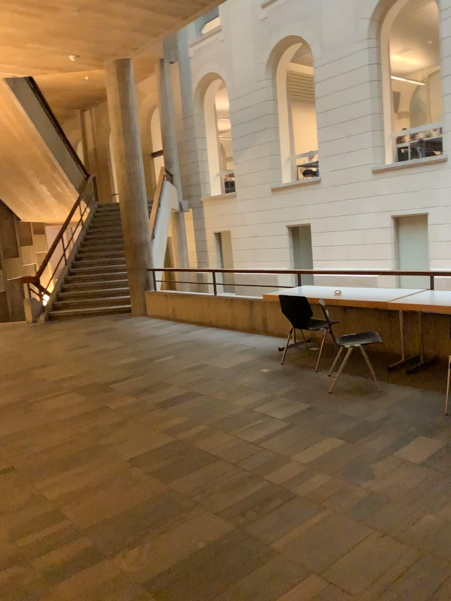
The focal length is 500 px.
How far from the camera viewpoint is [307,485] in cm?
298

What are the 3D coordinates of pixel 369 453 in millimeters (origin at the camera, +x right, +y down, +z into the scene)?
(951, 1032, 3332)

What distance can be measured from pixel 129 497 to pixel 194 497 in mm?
405

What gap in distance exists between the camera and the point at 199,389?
16.4 feet

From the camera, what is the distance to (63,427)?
4.21 m

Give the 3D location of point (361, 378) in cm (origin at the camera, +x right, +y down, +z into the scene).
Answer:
(132, 77, 487)

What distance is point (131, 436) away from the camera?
392 cm

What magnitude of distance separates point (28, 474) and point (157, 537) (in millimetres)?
1292

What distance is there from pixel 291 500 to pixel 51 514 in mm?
1389

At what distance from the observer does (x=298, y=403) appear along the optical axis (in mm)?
4359

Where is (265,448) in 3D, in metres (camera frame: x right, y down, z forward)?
(0.28, 1.06, 3.54)

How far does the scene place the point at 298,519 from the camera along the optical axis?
2.65 m

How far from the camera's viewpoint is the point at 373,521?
101 inches

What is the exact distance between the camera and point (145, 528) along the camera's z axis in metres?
2.69

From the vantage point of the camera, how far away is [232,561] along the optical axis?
7.77 feet
